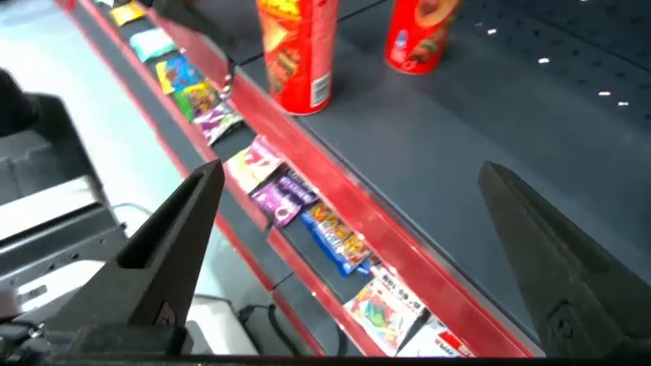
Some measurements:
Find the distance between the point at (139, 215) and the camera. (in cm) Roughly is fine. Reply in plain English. From the look of it, the point at (139, 215) is 132 cm from the camera.
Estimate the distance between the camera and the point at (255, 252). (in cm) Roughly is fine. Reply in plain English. Measured from the camera, the point at (255, 252) is 110 cm away.
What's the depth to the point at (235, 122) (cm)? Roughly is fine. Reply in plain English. Along the camera's viewing axis, the point at (235, 122) is 87 cm out.
